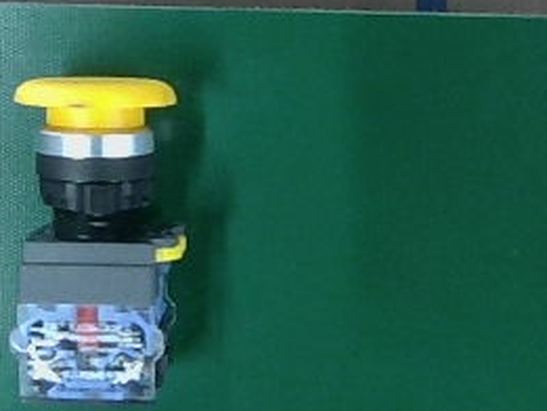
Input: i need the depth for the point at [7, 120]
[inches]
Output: It's about 10.2 in away.
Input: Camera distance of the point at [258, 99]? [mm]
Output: Estimated at 258 mm.
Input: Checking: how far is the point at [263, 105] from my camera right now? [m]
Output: Roughly 0.258 m.
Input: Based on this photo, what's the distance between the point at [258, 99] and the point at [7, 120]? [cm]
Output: Looks like 6.8 cm.
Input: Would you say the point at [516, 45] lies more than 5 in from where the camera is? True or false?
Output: True.
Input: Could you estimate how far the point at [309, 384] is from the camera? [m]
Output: 0.262 m, roughly.
